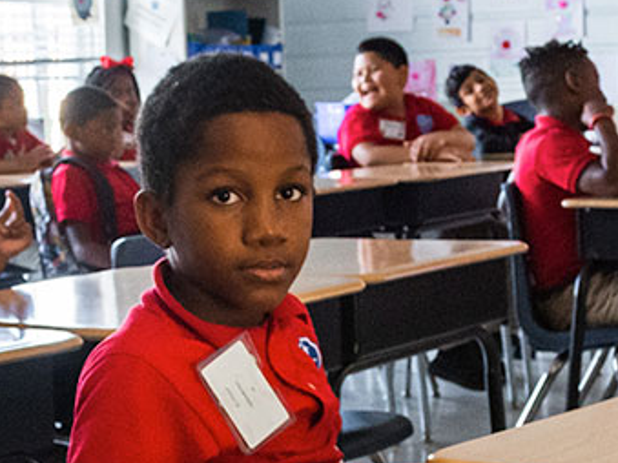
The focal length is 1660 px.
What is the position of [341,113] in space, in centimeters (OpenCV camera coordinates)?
(16, -59, 829)

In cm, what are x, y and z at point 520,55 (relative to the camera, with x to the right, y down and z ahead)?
(119, -99, 936)

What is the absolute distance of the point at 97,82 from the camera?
6.67m

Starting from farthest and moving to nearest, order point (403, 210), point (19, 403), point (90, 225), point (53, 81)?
point (53, 81)
point (403, 210)
point (90, 225)
point (19, 403)

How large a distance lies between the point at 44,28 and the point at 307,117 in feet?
23.7

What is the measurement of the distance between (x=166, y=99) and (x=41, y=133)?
7.17 meters

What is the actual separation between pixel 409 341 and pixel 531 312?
1.07m

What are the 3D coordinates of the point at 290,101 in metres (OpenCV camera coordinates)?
(-0.02, -0.13, 1.70)

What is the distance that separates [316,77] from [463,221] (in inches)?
182

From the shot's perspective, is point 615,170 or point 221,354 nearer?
point 221,354

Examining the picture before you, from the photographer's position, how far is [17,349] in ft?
7.22

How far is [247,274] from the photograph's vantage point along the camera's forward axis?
63.8 inches

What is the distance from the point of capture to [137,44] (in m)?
9.12

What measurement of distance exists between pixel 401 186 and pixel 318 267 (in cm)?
245

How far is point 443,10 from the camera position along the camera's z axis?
9742mm

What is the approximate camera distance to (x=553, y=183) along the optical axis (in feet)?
14.4

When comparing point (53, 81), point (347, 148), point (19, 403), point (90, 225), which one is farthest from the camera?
point (53, 81)

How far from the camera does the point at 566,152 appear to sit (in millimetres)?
4409

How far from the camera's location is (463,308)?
3.32m

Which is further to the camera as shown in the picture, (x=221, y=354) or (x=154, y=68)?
(x=154, y=68)

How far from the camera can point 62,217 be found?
13.5 ft

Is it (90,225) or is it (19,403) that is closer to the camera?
(19,403)

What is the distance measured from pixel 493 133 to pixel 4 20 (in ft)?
9.35
